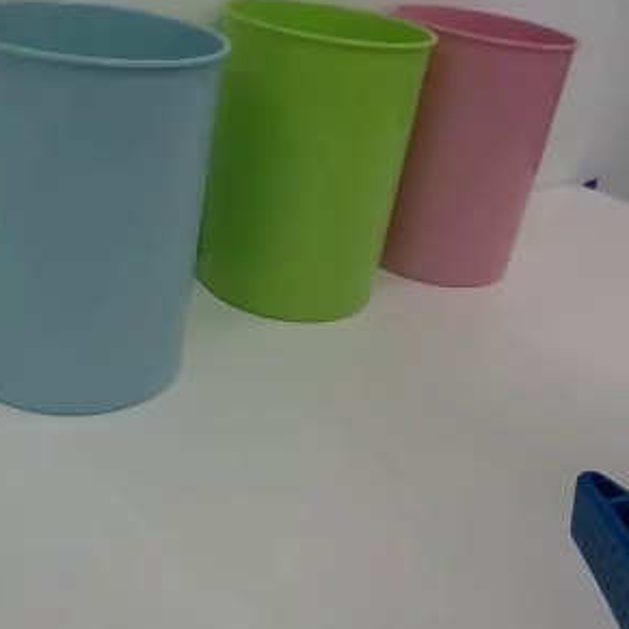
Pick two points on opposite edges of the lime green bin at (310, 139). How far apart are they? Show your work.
Physical span: about 26.4 cm
Edges: (279, 315), (331, 6)
Span in the image = sqrt((331 - 279)^2 + (315 - 6)^2) = 313 px
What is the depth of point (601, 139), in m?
1.052
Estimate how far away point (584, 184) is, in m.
1.082
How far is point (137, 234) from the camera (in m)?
0.477
